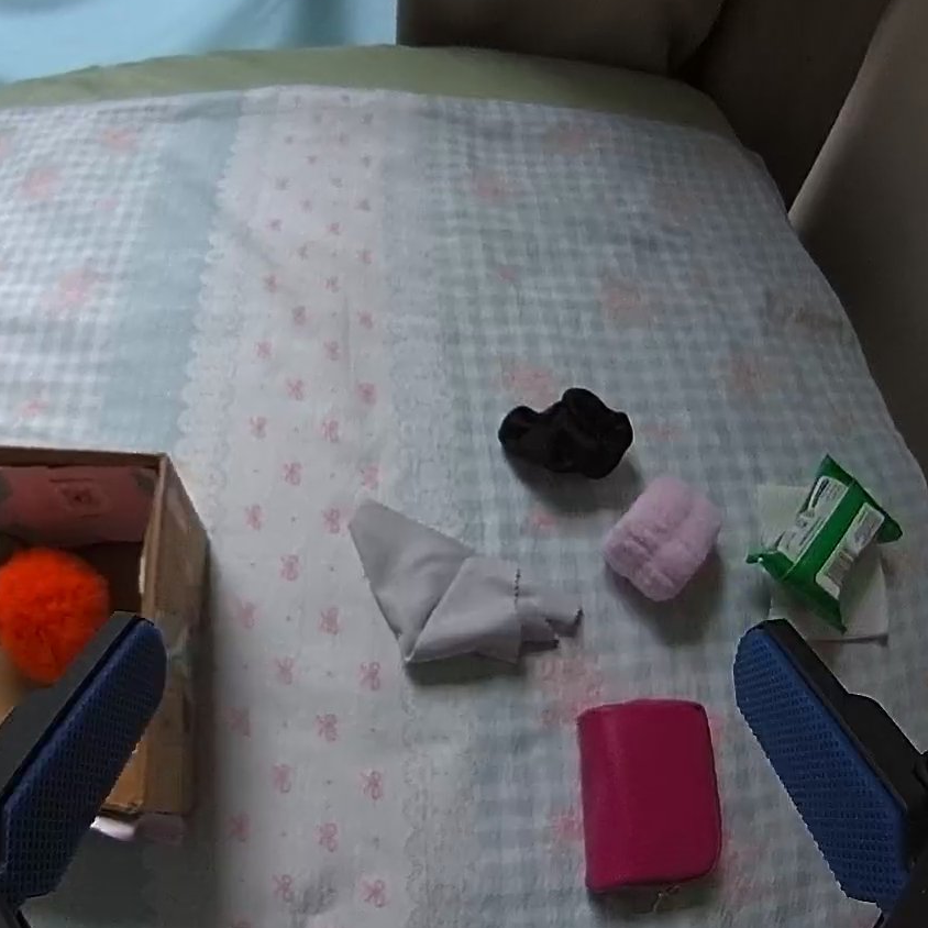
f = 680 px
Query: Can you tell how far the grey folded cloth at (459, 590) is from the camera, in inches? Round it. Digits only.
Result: 15
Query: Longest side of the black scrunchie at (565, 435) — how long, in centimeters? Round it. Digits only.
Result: 8
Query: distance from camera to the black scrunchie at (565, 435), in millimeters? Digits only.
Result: 391
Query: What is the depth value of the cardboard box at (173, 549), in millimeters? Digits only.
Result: 301
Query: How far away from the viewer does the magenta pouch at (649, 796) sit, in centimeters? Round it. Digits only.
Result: 29
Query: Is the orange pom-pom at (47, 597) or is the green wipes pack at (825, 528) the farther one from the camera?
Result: green wipes pack
